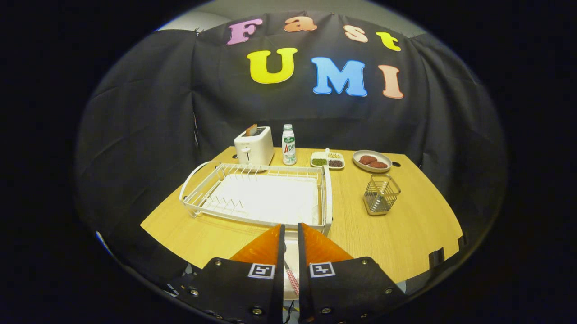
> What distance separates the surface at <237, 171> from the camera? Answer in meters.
0.595 m
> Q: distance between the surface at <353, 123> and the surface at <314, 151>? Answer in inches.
13.5 in
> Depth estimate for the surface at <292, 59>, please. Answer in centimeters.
65.6 cm
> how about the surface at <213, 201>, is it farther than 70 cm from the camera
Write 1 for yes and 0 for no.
0
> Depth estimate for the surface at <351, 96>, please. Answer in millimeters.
758 mm
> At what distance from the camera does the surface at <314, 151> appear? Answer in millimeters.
801 mm
